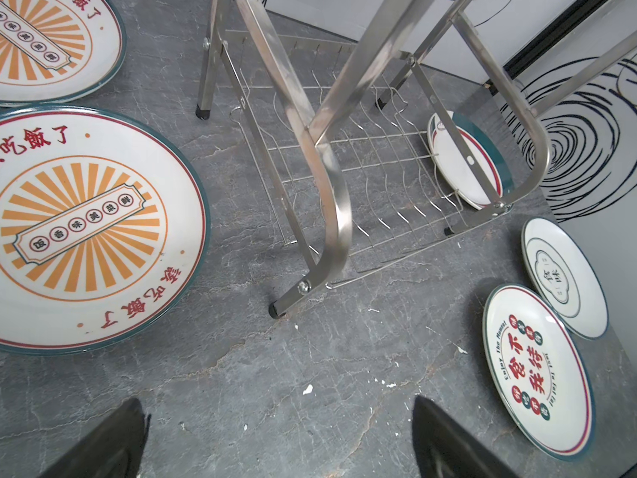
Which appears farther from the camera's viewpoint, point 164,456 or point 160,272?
point 160,272

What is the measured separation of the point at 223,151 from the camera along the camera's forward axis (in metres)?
0.321

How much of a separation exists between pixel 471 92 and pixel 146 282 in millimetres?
776

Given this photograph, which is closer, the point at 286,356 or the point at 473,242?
the point at 286,356

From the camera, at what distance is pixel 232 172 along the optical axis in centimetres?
31.6

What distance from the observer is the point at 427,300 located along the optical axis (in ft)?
1.276

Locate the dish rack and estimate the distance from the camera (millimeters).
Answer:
(334, 198), 169 millimeters

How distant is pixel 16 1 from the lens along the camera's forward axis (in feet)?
0.838

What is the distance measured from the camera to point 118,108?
10.84 inches

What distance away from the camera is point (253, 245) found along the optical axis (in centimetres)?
29.4

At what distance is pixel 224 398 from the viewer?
228 mm

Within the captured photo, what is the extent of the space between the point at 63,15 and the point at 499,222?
67.1cm

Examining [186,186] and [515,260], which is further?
[515,260]

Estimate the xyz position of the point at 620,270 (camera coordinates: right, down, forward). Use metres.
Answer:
(0.572, 0.057, 0.635)

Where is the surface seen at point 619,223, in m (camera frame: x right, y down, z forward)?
(0.573, -0.028, 0.641)

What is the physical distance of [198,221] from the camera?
0.253 meters

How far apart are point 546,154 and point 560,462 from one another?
0.352 metres

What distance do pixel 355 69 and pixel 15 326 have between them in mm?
255
